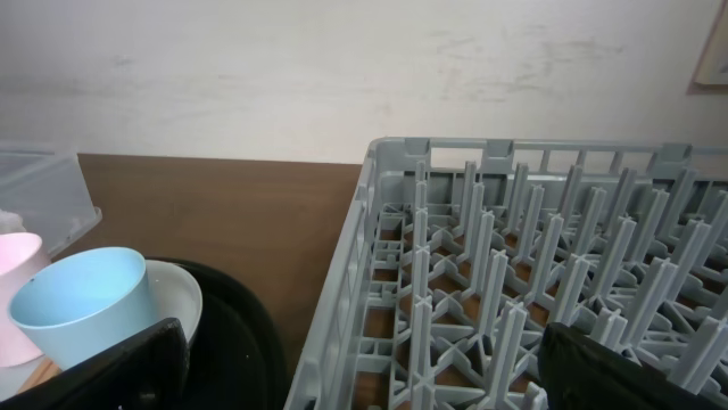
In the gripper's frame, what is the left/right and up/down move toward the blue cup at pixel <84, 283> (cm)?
20.1 left, then 9.1 down
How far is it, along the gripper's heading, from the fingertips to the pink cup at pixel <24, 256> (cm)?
16.9
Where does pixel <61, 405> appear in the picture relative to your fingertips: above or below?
below
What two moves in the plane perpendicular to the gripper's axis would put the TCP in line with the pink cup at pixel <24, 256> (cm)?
26.4 left, then 8.5 down
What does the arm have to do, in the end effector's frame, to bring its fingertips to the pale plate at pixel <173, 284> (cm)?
18.5 left, then 14.9 down, then 22.1 forward
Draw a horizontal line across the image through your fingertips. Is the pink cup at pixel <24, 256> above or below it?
above
